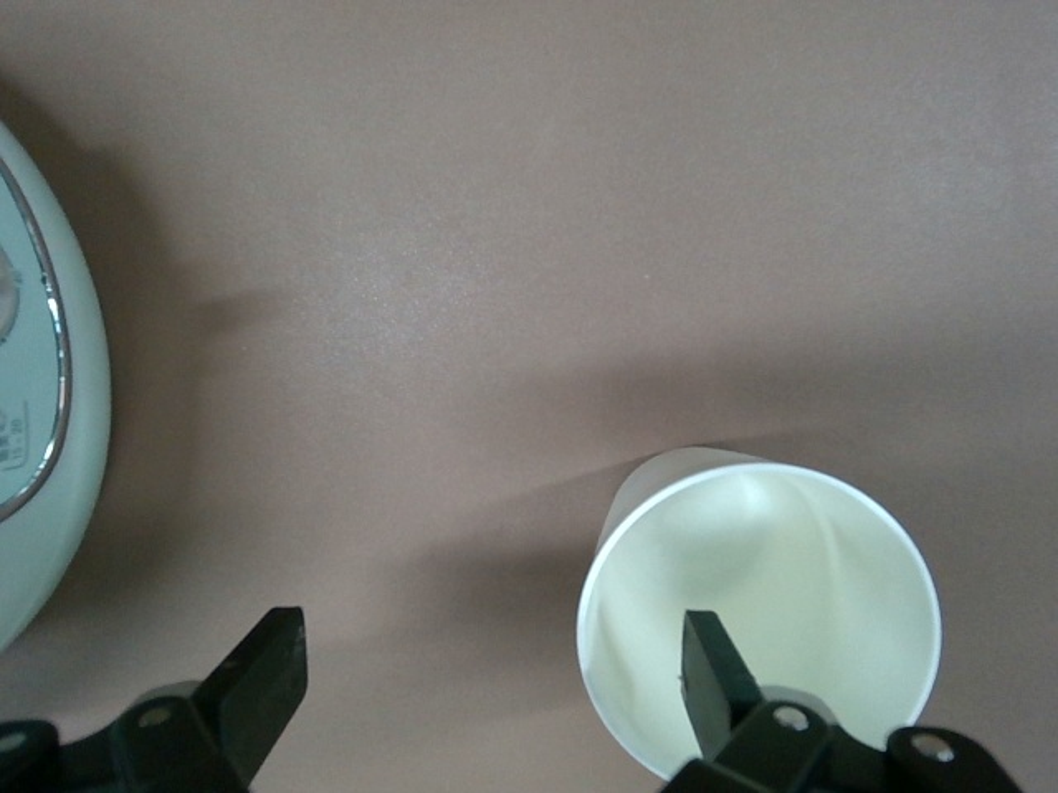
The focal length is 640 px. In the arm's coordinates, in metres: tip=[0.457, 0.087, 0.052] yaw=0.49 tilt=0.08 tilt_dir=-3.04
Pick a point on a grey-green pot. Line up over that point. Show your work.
Grey-green pot: at (33, 415)
Going straight down, the gripper lands at: (518, 572)
Error right in the image ≈ -0.121 m
Error up in the image ≈ 0.061 m
Image right, in the arm's axes = (cos(yaw), sin(yaw)) = (cos(0.49), sin(0.49)) = (0.882, 0.471)
Image up, in the arm's axes = (-sin(yaw), cos(yaw)) = (-0.471, 0.882)
Move = error right × image right + error up × image up = -0.121 × (0.882, 0.471) + 0.061 × (-0.471, 0.882) = (-0.135, -0.003) m
New position = tip + move = (0.457, 0.087) + (-0.135, -0.003) = (0.322, 0.084) m
Length of the move = √((-0.135)² + (-0.003)²) = 0.135 m
Lined up already (within 0.02 m)? 0.135 ≥ 0.02, so no
